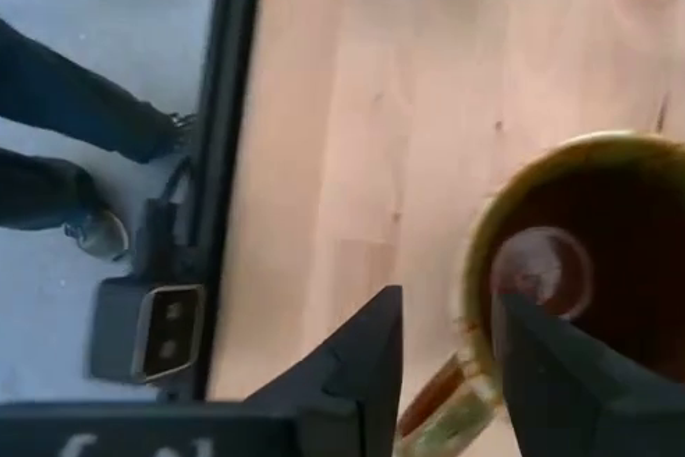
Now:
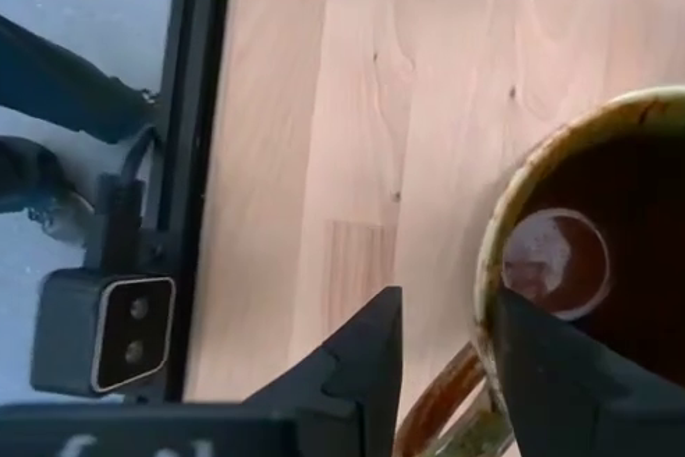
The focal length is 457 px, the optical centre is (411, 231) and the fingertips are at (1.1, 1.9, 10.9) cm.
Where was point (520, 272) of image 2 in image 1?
[516, 283]
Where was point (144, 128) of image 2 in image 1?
[178, 155]
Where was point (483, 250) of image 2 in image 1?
[458, 264]
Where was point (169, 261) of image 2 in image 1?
[197, 273]
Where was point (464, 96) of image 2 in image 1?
[456, 130]
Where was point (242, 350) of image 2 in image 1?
[260, 353]
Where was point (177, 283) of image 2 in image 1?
[204, 293]
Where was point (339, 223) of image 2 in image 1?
[346, 242]
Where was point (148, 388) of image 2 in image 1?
[178, 384]
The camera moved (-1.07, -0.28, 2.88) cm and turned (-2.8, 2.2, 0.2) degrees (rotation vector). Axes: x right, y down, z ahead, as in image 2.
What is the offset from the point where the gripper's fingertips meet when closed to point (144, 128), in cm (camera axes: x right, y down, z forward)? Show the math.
In image 1: (178, 155)
Lens distortion: small
Corrected for the turn = (178, 155) rotated by (2.8, -2.2, -0.2) degrees = (153, 131)
Shift in x = 153 - 144 = 9 px, too small to triangulate
Depth by eye ≈ 21.8 cm
Right of the camera ≈ -12.9 cm
Down from the camera ≈ -5.0 cm
From the fingertips = (right, down, depth) - fingertips = (-12.9, -5.0, 21.8) - (1.1, 1.9, 10.9) = (-14.0, -6.9, 10.9) cm
Is that point where the fingertips would close? no
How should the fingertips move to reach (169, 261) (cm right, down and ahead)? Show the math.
In image 1: (197, 273)
Lens distortion: small
Corrected for the turn = (197, 273) rotated by (2.8, -2.2, -0.2) degrees = (176, 252)
Shift in y = 252 - 261 = -9 px, too small to triangulate
Depth by eye ≈ 21.3 cm
Right of the camera = (x - centre x) · depth / focal length = (169 - 411) · 21.3 / 457 = -11.3 cm
Down from the camera = (y - centre y) · depth / focal length = (261 - 231) · 21.3 / 457 = 1.4 cm
From the fingertips = (right, down, depth) - fingertips = (-11.3, 1.4, 21.3) - (1.1, 1.9, 10.9) = (-12.4, -0.5, 10.4) cm
Is that point where the fingertips would close? no
